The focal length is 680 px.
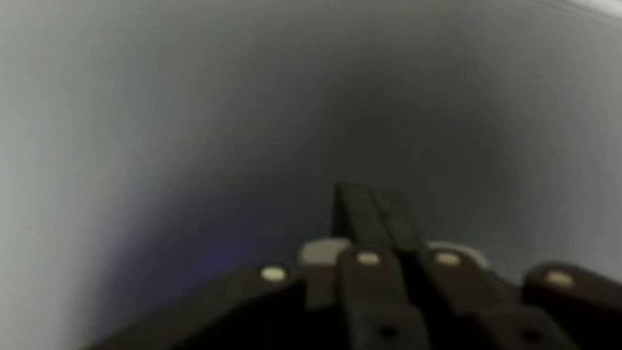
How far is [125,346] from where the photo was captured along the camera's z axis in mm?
98

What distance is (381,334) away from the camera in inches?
3.82

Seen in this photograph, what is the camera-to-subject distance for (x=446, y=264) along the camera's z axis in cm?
12.9

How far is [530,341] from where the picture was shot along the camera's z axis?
100mm

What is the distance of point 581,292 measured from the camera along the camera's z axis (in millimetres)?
120
